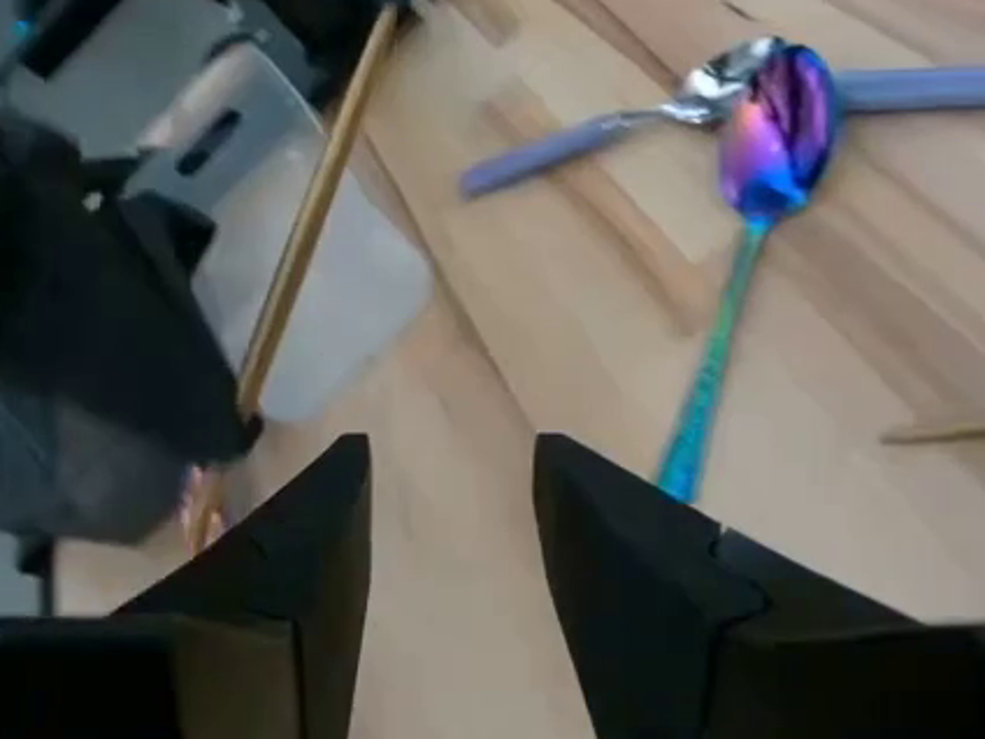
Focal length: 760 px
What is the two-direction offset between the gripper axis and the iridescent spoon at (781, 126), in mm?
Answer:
139 mm right and 28 mm up
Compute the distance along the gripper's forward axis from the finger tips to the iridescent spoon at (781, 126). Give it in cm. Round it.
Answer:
20 cm
